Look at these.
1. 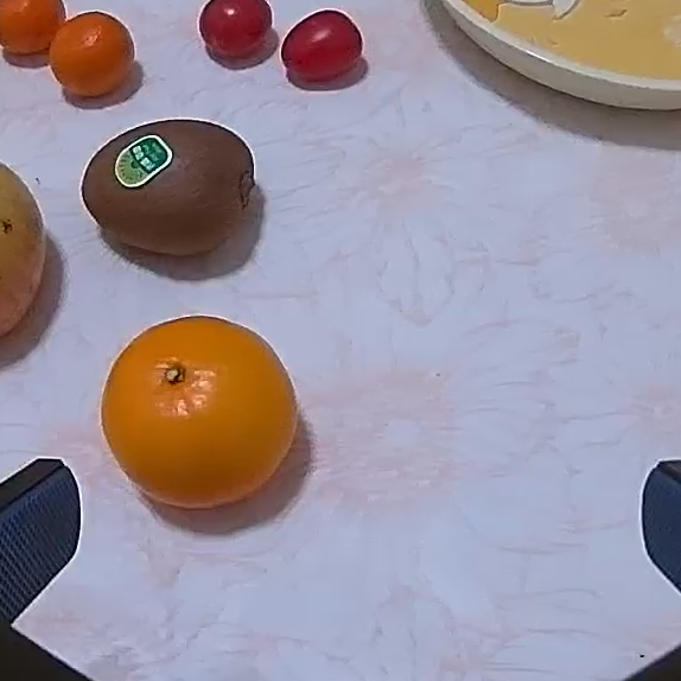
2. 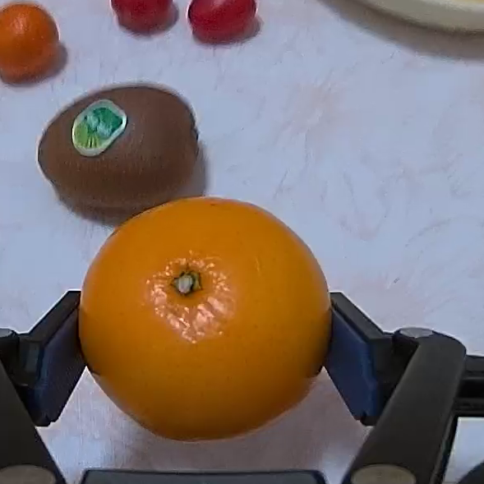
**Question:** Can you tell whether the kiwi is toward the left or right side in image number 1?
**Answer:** left

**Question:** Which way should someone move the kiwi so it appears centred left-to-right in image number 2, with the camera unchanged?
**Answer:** right

